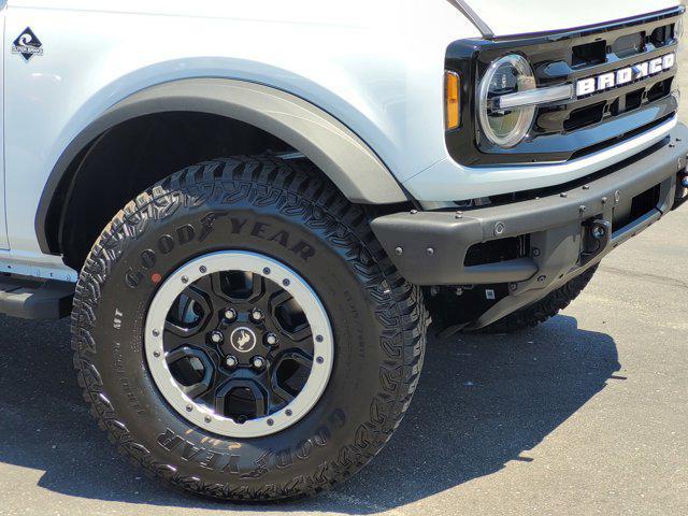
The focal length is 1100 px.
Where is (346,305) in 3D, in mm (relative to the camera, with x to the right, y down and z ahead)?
(8, 135, 3100)

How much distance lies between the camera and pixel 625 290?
17.8 feet

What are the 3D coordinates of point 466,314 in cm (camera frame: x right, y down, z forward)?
(39, 18, 356)

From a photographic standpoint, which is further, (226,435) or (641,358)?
(641,358)

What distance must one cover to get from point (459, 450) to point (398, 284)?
88 centimetres

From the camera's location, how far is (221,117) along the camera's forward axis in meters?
3.39

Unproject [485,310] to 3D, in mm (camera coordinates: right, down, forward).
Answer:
(467, 172, 3641)

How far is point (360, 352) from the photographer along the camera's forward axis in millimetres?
3127

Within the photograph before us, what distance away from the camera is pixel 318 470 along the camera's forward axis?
3250mm

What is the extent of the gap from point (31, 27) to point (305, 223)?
3.43 ft

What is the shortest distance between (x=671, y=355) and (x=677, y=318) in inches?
19.2

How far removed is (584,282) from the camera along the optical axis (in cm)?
455

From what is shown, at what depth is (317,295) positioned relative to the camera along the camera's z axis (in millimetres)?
3127

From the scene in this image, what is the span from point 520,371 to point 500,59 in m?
1.78

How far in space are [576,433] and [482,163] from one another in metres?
1.25

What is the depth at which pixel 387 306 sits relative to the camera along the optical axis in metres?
3.08

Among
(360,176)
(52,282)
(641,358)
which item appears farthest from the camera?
(641,358)

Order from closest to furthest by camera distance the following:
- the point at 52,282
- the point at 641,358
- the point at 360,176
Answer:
the point at 360,176, the point at 52,282, the point at 641,358

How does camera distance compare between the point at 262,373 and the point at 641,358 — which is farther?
the point at 641,358

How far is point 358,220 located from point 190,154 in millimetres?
774

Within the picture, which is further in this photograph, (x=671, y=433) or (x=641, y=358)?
(x=641, y=358)

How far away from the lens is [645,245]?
627 cm

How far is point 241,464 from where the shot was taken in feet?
10.7
